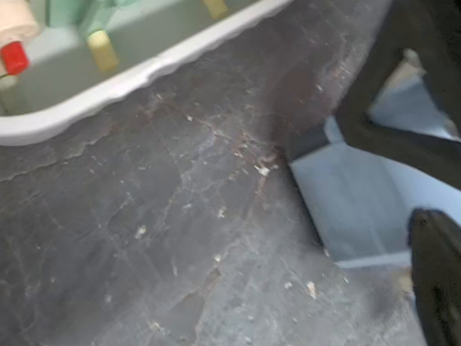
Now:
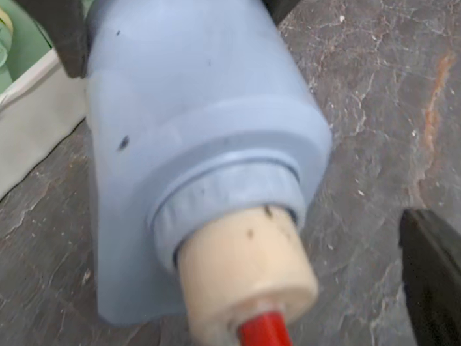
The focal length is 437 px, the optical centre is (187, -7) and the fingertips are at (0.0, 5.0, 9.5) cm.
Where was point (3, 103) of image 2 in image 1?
[159, 68]
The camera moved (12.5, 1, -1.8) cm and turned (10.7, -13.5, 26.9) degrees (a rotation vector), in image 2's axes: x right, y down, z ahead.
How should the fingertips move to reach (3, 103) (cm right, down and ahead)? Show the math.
In image 1: (159, 68)
Lens distortion: small
Without the rotation = (159, 68) rotated by (-10.7, 13.5, -26.9) degrees = (321, 136)
Parallax in x = 321 - 3 = 318 px
Pixels from centre = 321 - 187 = 134 px
Depth = (focal length × move right - pixels from centre × move ahead) / parallax = (437 × 12.5 - 134 × (-1.8)) / 318 = (5462.5 - (-241.2)) / 318 = 5703.7 / 318 = 17.9 cm
Right of the camera ≈ -7.6 cm
Down from the camera ≈ 4.2 cm
From the fingertips = (right, down, depth) - fingertips = (-7.6, 4.2, 17.9) - (0.0, 5.0, 9.5) = (-7.6, -0.8, 8.4) cm
Between the fingers? no
